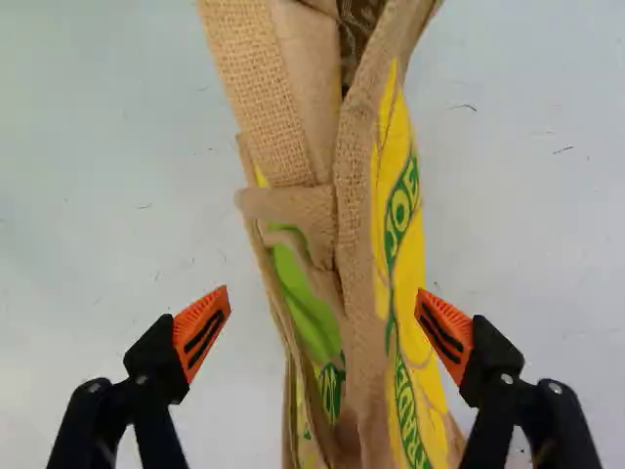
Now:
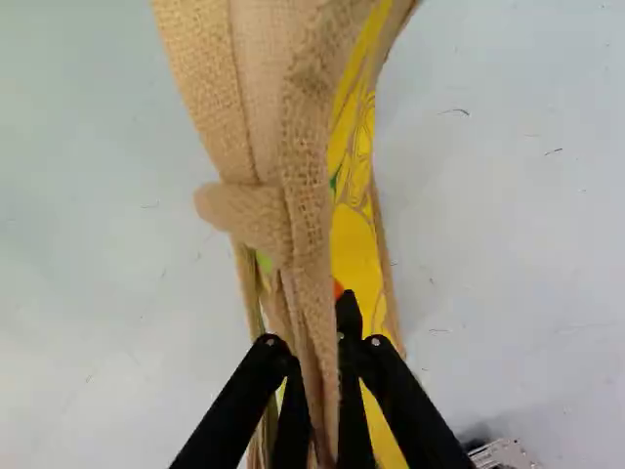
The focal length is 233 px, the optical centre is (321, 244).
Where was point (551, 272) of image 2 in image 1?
[560, 275]
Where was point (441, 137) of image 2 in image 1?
[448, 134]
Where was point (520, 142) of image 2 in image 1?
[530, 139]
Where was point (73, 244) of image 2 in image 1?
[62, 247]
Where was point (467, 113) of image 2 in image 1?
[474, 109]
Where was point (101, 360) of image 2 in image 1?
[93, 366]
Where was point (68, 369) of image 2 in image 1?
[60, 376]
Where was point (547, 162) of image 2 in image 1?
[557, 161]
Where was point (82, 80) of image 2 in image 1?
[70, 75]
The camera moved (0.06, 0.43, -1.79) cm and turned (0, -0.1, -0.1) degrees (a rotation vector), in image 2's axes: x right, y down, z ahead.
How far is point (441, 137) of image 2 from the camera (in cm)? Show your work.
Match in image 1: (448, 134)
Lens distortion: small
With the camera's turn undone = (448, 134) rotated by (0, 0.1, 0.1) degrees = (449, 134)
Disparity in x = 449 - 441 = 8 px, too small to triangulate
Depth by eye: about 35.3 cm
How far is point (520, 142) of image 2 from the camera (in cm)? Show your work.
Match in image 1: (530, 139)
Lens distortion: small
With the camera's turn undone = (530, 139) rotated by (0, 0.1, 0.1) degrees = (531, 139)
Disparity in x = 531 - 520 = 11 px
Pixels from centre = 531 - 321 = 210 px
Depth = (focal length * move right - pixels from centre * move ahead) / disparity = (233 * 0.06 - 210 * (-1.79)) / 11 = (13.98 - (-375.9)) / 11 = 389.88 / 11 = 35.4 cm
